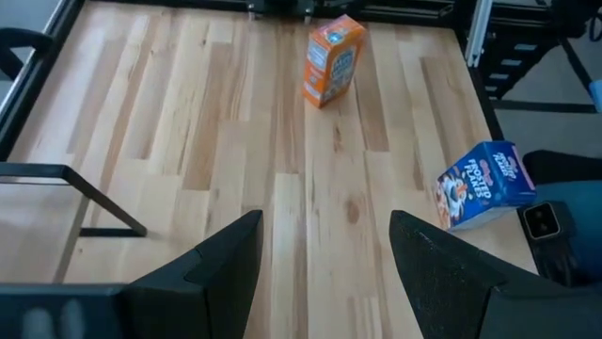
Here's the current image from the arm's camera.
the blue box seen at (485,186) left/right of gripper - Right.
required lateral move for the orange box seen at (337,39) - Right.
fingertip approach distance the blue box seen at (485,186) - 0.223 m.
gripper advance to level with the orange box seen at (337,39) - 0.342 m.
